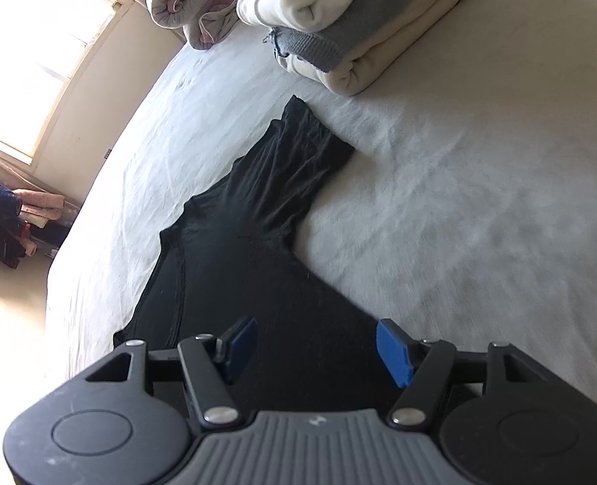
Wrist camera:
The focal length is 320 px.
Question: Quick one: depth of point 448,213? Answer in a sentence.
Answer: Point 448,213 appears at a camera distance of 18.3 cm.

Question: How long would a straight line from point 517,225 to point 163,360 be? Answer in a sentence.
Answer: In the real scene, point 517,225 and point 163,360 are separated by 18.2 cm, point to point.

Question: From the camera, how far is point 353,285? Answer in a sentence.
Answer: Looking through the camera, point 353,285 is about 21.2 cm away.

Question: Please report the distance between the lens and point 536,173. Answer in a sentence.
Answer: From the lens, point 536,173 is about 14.9 cm away.

Question: Distance from point 353,285 to point 448,213? Answer in a sentence.
Answer: Between point 448,213 and point 353,285, the distance is 7.9 cm.

Question: depth from camera for point 451,170
Answer in a sentence.
Answer: From the viewpoint of this photo, point 451,170 is 19.1 cm away.

